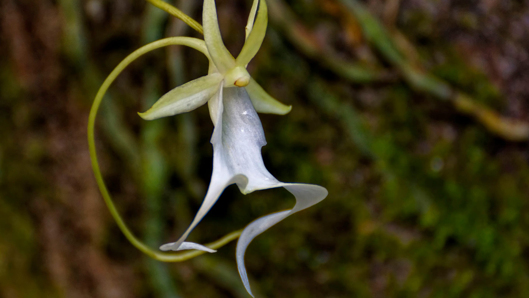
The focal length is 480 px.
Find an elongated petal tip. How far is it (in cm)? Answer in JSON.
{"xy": [214, 33], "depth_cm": 11.1}
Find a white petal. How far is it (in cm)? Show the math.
Location: (235, 153)
Edges: (198, 248), (245, 89)
Apparent span = √((245 - 198)² + (248 - 89)²) = 166 px
True span ≈ 3.8 cm
Distance = focal length · true span / apparent span = 480 · 3.8 / 166 = 11.0 cm
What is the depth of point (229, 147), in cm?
11.2
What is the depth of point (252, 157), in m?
0.11
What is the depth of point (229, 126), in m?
0.12
